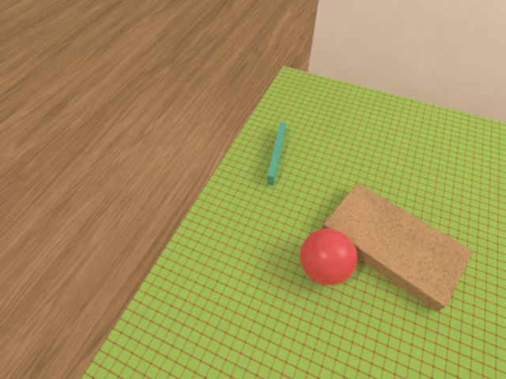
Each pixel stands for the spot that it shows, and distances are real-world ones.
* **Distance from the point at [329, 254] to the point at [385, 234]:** 3 inches
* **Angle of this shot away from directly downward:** 34 deg
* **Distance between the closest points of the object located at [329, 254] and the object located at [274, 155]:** 4 inches
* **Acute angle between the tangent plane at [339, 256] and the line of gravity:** 66 deg
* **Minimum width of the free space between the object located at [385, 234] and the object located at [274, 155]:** 3 inches
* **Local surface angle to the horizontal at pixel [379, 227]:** 0 deg
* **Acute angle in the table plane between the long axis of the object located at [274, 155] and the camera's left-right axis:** 78 deg
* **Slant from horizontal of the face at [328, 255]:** 23 deg
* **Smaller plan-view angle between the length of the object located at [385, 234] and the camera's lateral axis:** 40 deg
